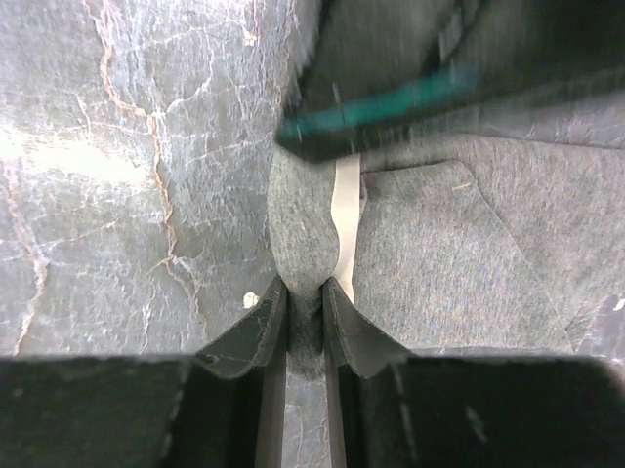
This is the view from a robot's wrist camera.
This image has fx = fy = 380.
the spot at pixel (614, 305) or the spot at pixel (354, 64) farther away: The spot at pixel (614, 305)
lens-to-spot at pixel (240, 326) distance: 9.8 cm
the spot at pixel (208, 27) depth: 12.4 cm
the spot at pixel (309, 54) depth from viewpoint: 7.0 cm
